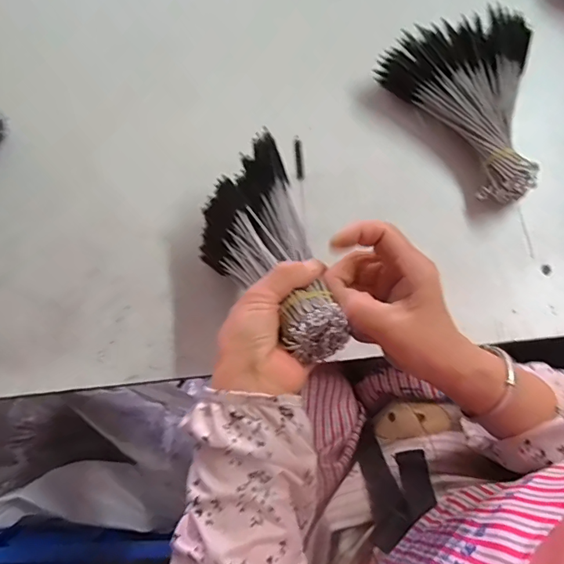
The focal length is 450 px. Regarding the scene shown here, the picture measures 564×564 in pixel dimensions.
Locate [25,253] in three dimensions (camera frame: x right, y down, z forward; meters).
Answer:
(-0.268, -0.029, 0.475)

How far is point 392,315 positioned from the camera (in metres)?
0.30

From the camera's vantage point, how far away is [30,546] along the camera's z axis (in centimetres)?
55.7

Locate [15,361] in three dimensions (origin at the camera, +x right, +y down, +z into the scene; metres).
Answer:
(-0.259, 0.077, 0.440)

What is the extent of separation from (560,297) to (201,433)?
36.7 centimetres

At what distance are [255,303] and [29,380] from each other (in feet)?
0.88

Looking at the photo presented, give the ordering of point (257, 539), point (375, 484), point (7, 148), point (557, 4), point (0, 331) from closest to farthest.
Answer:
point (257, 539) → point (375, 484) → point (0, 331) → point (7, 148) → point (557, 4)

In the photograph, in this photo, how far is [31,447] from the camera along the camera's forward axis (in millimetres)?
641

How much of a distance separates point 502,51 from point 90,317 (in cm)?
50.9

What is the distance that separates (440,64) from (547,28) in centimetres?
17.3

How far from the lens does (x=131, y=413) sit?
2.109ft

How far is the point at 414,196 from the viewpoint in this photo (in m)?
0.48

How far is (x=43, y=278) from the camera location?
469 millimetres

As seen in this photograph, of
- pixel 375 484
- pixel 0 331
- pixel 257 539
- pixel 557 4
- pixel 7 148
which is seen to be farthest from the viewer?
pixel 557 4

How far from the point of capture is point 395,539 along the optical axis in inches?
13.73

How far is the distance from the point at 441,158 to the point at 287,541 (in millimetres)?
400

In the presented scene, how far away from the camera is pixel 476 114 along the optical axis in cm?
46.1

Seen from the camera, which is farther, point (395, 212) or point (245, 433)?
point (395, 212)

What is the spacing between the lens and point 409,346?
29.8cm

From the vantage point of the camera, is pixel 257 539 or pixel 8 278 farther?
pixel 8 278

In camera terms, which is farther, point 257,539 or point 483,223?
point 483,223

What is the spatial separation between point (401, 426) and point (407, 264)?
7.99 inches

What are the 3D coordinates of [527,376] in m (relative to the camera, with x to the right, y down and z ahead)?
(0.188, 0.072, 0.347)
